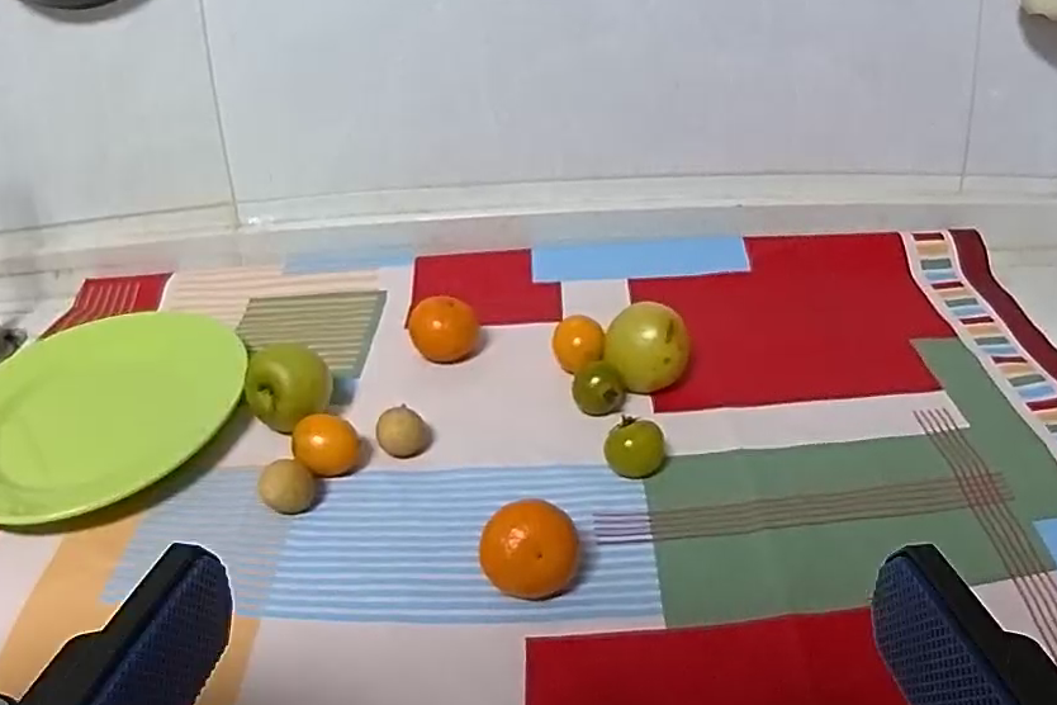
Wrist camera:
Could a parallel gripper set to 20 mm close around the larger orange at pixel 527,547?
=> no
The larger orange at pixel 527,547 — depth? Answer in a sentence.
=> The distance from the camera to the larger orange at pixel 527,547 is 296 mm.
Checking: how far is the plate at pixel 33,458 from my camera right now? Answer in a sentence.
=> The distance from the camera to the plate at pixel 33,458 is 385 mm.
